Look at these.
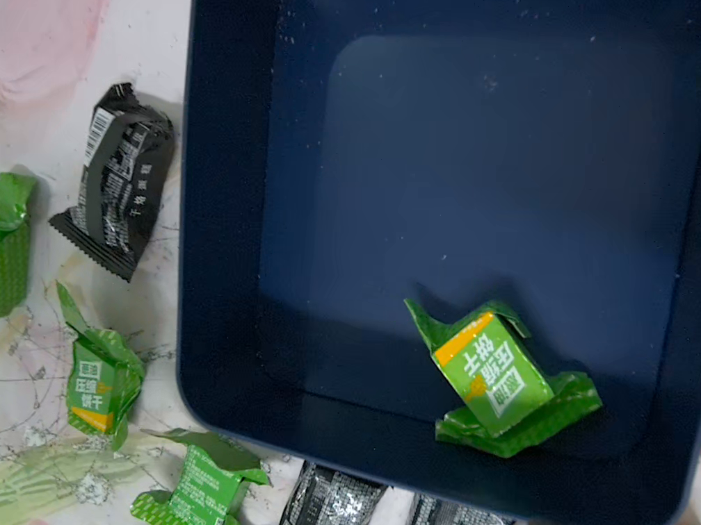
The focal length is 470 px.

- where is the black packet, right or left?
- Left.
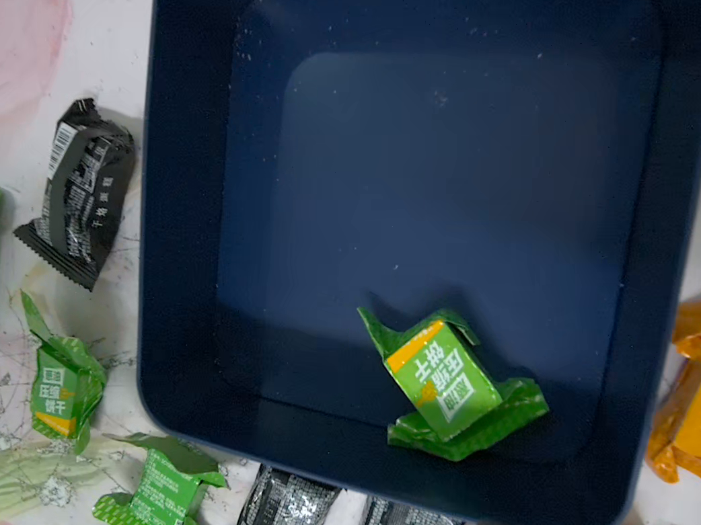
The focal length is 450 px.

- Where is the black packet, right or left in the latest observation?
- Left.
